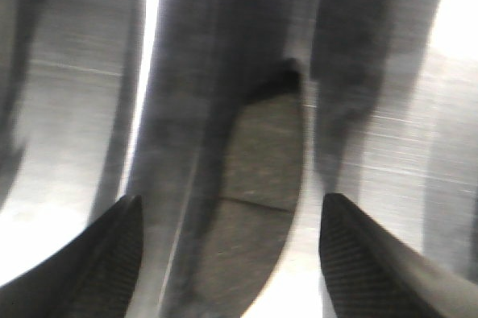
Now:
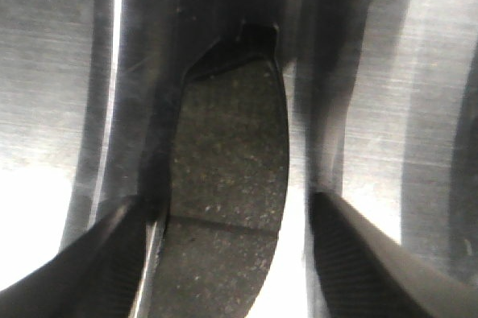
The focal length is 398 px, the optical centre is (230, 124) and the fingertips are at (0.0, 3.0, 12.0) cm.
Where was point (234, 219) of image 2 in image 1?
[270, 201]
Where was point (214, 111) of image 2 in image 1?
[259, 124]
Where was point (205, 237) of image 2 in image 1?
[247, 213]
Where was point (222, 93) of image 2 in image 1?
[266, 112]
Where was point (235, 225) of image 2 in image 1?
[271, 206]
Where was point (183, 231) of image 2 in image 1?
[229, 209]
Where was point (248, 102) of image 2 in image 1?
[285, 119]
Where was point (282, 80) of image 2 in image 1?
[301, 108]
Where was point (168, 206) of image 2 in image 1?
[220, 190]
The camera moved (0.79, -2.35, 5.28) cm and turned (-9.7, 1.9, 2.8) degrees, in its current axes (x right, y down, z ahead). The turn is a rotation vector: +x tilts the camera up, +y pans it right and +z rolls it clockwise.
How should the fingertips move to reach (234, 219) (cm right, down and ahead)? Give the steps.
Match in image 1: (270, 201)
Lens distortion: small
Without the rotation = (270, 201) rotated by (9.7, -1.9, -2.8) degrees = (258, 131)
Shift in y = 131 - 219 = -88 px
Pixels from centre = 131 - 124 = 7 px
Depth = (focal length * move down - pixels from centre * move ahead) / shift = (398 * (-2.35) - 7 * 5.28) / (-88) = (-935.3 - 36.96) / (-88) = -972.26 / (-88) = 11.0 cm
Right of the camera = (x - centre x) * depth / focal length = (234 - 230) * 11.0 / 398 = 0.1 cm
Down from the camera = (y - centre y) * depth / focal length = (219 - 124) * 11.0 / 398 = 2.6 cm
From the fingertips = (right, down, depth) - fingertips = (0.1, 2.6, 11.0) - (0.0, 3.0, 12.0) = (0.1, -0.4, -1.0) cm
Between the fingers? yes
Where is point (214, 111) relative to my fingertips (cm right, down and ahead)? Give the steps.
Match in image 1: (259, 124)
Lens distortion: small
Without the rotation = (259, 124) rotated by (9.7, -1.9, -2.8) degrees = (244, 55)
Shift in y = 55 - 111 = -56 px
Pixels from centre = 55 - 124 = -69 px
Depth = (focal length * move down - pixels from centre * move ahead) / shift = (398 * (-2.35) - (-69) * 5.28) / (-56) = (-935.3 - (-364.32)) / (-56) = -570.98 / (-56) = 10.2 cm
Right of the camera = (x - centre x) * depth / focal length = (214 - 230) * 10.2 / 398 = -0.4 cm
Down from the camera = (y - centre y) * depth / focal length = (111 - 124) * 10.2 / 398 = -0.3 cm
From the fingertips = (right, down, depth) - fingertips = (-0.4, -0.3, 10.2) - (0.0, 3.0, 12.0) = (-0.4, -3.3, -1.8) cm
Between the fingers? no
